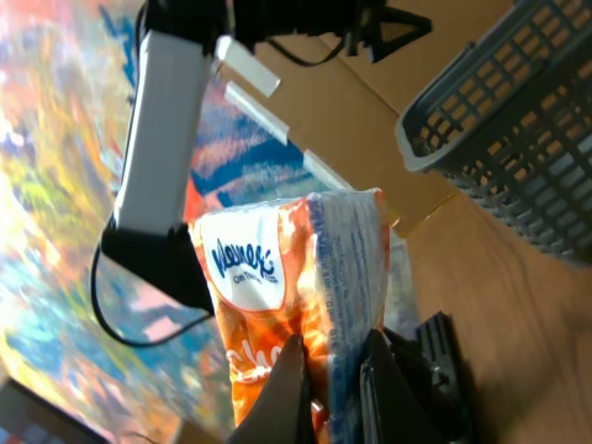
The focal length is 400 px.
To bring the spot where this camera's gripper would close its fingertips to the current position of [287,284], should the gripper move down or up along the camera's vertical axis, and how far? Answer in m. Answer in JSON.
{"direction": "up", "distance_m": 0.021}

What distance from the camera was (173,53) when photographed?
1.182 feet

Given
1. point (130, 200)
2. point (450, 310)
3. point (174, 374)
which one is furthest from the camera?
point (174, 374)

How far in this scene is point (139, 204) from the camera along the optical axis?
1.250 feet

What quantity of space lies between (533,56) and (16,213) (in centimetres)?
131.5

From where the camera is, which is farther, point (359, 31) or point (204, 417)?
point (204, 417)

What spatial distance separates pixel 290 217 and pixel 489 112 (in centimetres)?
39.6

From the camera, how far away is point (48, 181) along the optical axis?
112.5cm

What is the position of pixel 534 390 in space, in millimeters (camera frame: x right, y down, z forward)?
(289, 204, 459)

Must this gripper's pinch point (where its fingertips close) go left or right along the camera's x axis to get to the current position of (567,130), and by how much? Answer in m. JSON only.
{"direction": "right", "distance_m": 0.284}

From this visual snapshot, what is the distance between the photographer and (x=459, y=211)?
0.88 meters

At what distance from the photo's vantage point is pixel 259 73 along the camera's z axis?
0.90 m

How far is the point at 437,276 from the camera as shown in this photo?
2.561 feet

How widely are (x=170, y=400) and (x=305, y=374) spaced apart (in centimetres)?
154.9

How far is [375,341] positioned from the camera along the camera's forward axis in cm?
8.6

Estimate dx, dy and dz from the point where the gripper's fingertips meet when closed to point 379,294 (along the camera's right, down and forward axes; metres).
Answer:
(0.013, -0.017, 0.003)

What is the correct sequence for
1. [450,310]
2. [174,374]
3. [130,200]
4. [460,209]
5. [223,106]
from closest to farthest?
[130,200] → [450,310] → [460,209] → [223,106] → [174,374]

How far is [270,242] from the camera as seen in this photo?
3.47 inches

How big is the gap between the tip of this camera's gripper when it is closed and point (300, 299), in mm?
21

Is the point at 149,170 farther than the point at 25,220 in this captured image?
No

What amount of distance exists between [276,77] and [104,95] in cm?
43.5

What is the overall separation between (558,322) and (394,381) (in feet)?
1.77

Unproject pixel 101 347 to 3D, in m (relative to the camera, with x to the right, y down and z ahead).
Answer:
(-0.635, 0.412, 1.369)

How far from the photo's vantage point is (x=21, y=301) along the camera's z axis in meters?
1.32

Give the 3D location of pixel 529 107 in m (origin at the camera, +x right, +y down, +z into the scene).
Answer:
(0.242, -0.118, 0.393)

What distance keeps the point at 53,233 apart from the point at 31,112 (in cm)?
34.3

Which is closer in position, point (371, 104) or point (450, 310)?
point (450, 310)
